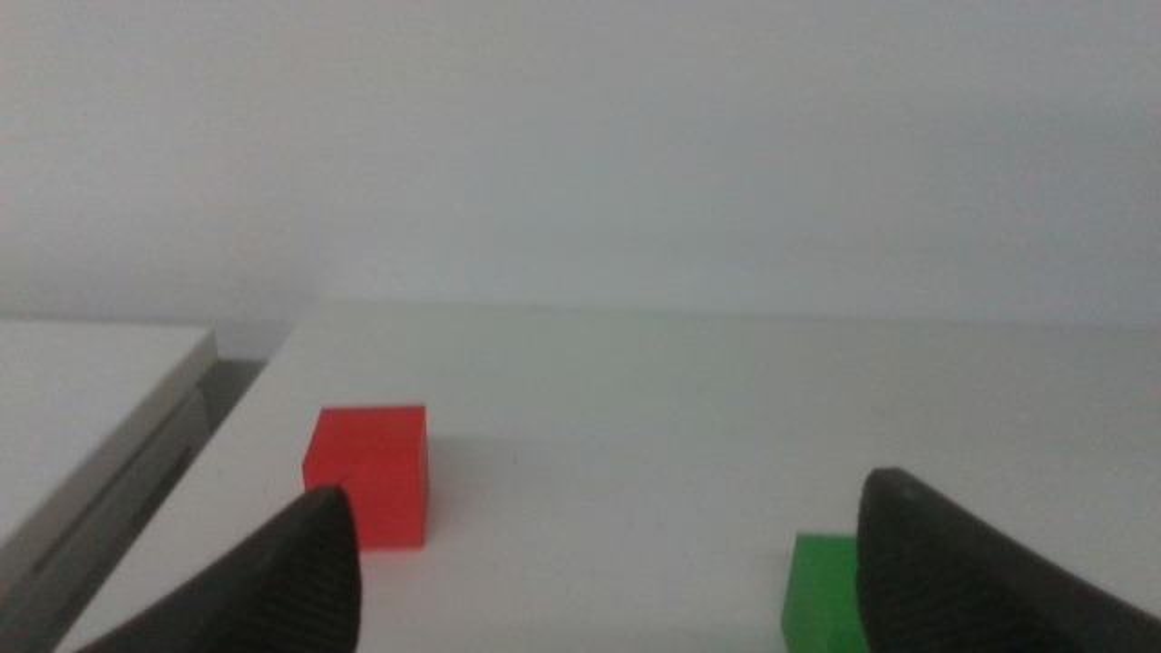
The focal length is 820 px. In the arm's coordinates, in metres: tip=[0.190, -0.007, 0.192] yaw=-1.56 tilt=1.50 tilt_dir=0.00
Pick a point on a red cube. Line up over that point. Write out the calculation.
Red cube: pixel (372, 474)
Where the gripper would land: below the image
Gap right in the image ~ -0.089 m
Gap up in the image ~ 0.214 m
Image right, in the arm's axes = (cos(yaw), sin(yaw)) = (cos(-1.56), sin(-1.56)) = (0.011, -1.000)
Image up, in the arm's axes = (-sin(yaw), cos(yaw)) = (1.000, 0.011)
Move = gap right * image right + gap up * image up = -0.089 * (0.011, -1.000) + 0.214 * (1.000, 0.011) = (0.213, 0.091) m
Goal = tip + move = (0.190, -0.007) + (0.213, 0.091) = (0.403, 0.084) m
Distance to move = sqrt(0.213**2 + 0.091**2) = 0.232 m
Lined up before moving (within 0.02 m)? 0.232 >= 0.02, so no
